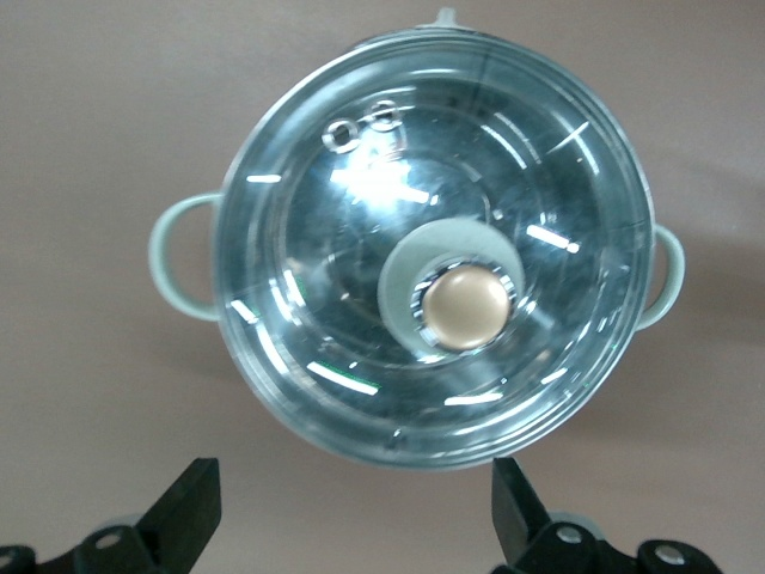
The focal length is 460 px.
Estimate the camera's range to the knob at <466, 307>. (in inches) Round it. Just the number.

8

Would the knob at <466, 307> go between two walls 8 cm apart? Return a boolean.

true

